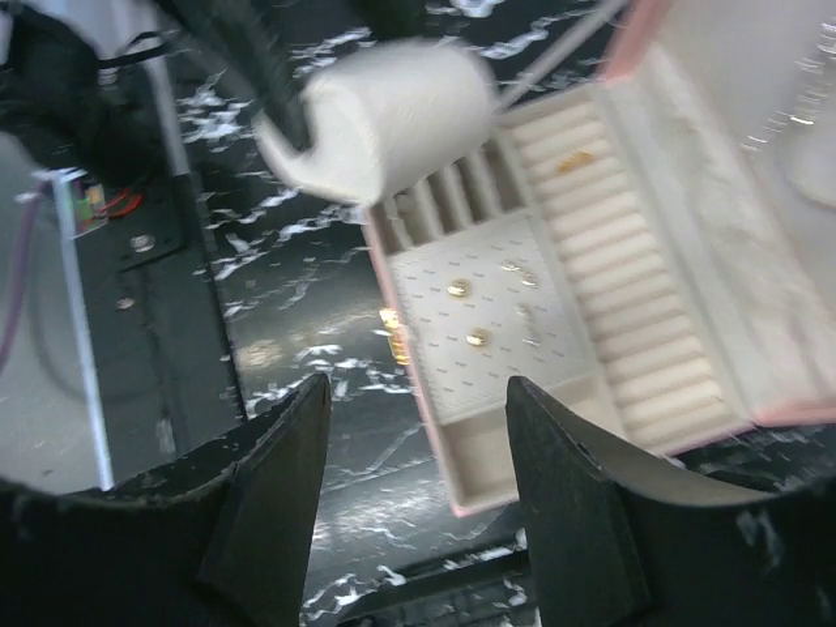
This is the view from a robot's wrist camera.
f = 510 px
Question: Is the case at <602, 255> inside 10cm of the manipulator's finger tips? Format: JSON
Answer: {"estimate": false}

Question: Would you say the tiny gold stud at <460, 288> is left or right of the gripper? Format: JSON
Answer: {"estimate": "right"}

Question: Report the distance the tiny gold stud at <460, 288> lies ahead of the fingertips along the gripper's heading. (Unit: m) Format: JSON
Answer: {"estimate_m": 0.138}

